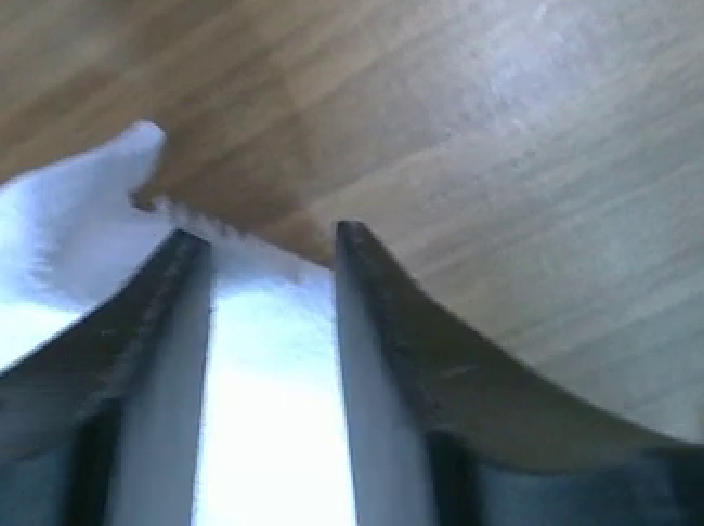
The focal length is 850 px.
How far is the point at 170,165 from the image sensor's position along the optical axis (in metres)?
0.16

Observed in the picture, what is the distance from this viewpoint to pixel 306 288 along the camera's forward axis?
176mm

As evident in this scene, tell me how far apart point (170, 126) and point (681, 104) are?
0.10 meters

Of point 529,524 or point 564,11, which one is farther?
point 564,11

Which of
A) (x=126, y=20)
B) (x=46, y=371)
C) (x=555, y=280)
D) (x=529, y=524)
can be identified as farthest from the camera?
(x=555, y=280)

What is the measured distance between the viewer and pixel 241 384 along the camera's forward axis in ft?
0.62

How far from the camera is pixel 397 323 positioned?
103 millimetres

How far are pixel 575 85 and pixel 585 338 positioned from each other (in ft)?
0.18

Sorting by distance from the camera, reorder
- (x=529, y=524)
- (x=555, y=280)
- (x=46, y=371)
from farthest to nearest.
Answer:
(x=555, y=280) → (x=46, y=371) → (x=529, y=524)

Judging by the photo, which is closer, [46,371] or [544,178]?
[46,371]

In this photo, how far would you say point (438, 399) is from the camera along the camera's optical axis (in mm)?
80

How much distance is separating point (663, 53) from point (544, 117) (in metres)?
0.02

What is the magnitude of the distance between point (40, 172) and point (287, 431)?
0.08 meters

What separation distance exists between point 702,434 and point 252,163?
0.12 metres

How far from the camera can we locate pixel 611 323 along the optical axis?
7.28 inches

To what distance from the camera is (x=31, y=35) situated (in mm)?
151

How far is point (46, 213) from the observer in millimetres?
160

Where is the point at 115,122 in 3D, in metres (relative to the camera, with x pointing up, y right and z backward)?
(0.028, -0.046, -0.159)

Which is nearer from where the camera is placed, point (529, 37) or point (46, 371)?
point (46, 371)

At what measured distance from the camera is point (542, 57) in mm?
160

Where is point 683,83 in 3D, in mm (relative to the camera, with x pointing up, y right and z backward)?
(35, 63, -164)

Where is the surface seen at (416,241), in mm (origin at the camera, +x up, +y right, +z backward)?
(6, 13, -174)
